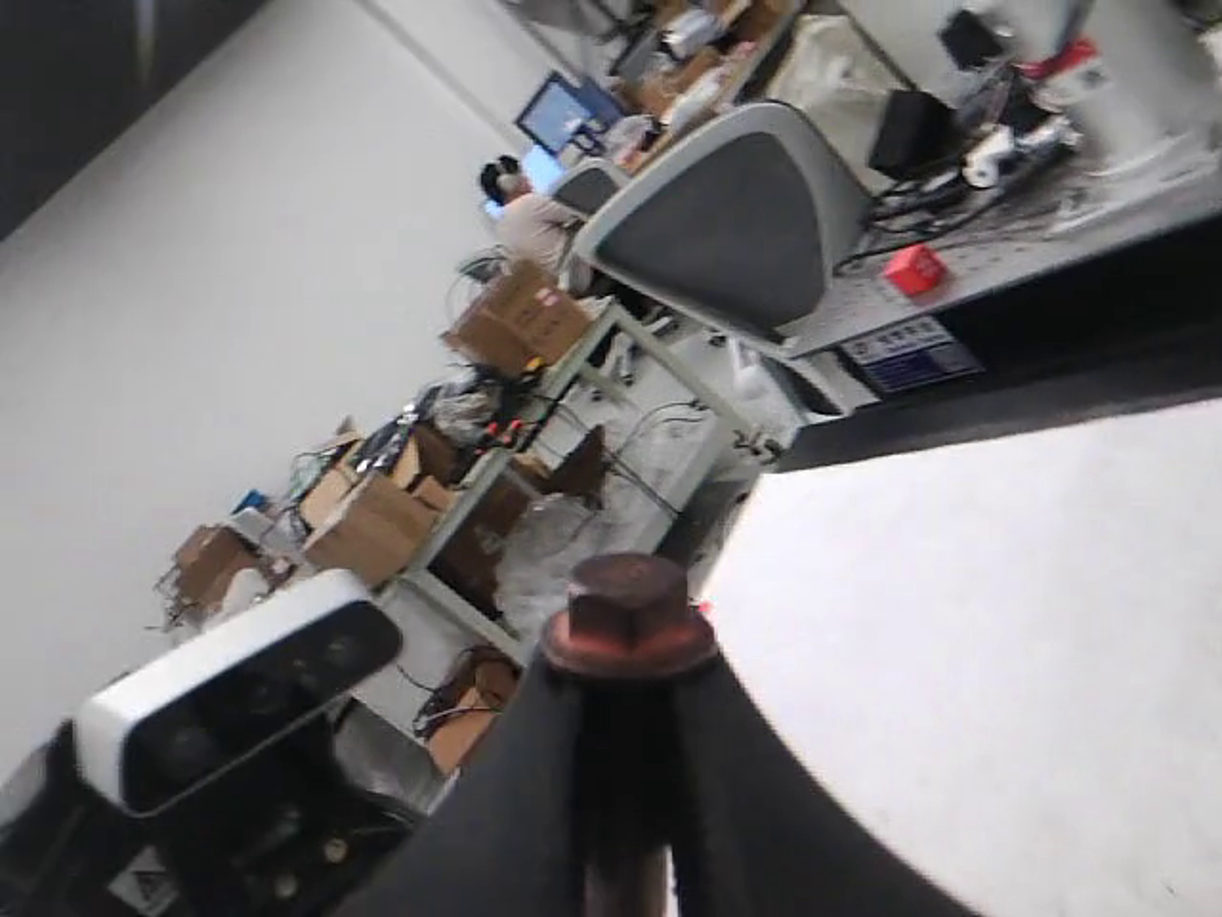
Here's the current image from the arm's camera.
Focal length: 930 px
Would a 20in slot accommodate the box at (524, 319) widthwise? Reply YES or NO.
YES
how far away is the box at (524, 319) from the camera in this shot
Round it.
98in
